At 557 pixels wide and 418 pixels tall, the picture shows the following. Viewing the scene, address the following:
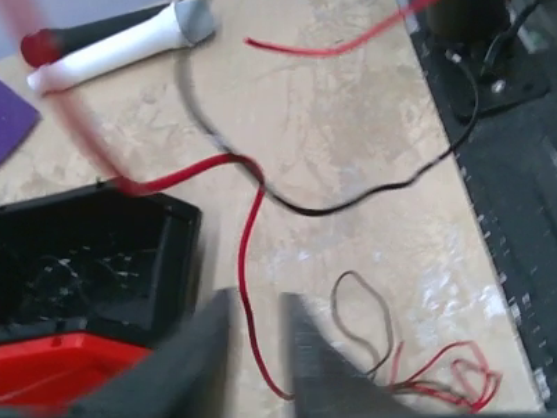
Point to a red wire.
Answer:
(243, 256)

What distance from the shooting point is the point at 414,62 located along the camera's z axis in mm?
475

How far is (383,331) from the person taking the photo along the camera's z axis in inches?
13.35

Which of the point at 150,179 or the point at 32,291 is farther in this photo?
the point at 150,179

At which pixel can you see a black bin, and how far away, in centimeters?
[57,263], 45.1 centimeters

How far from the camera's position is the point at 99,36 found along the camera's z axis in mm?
634

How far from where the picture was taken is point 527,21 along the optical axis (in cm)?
45.0

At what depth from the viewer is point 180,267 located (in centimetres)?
37.9

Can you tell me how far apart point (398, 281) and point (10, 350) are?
0.25 meters

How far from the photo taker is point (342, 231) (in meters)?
0.40

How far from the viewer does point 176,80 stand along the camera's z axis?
1.906 ft

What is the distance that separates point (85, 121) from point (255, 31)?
210 millimetres

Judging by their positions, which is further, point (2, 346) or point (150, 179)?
point (150, 179)

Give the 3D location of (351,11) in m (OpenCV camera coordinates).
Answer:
(0.074, -0.201, 0.552)

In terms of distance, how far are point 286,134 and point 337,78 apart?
76 mm

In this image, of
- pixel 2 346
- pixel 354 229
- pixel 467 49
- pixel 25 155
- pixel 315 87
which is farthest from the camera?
pixel 25 155

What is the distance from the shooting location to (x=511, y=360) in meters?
0.30

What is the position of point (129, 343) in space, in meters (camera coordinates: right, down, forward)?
(-0.091, 0.083, 0.331)

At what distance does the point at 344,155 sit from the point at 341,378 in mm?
359
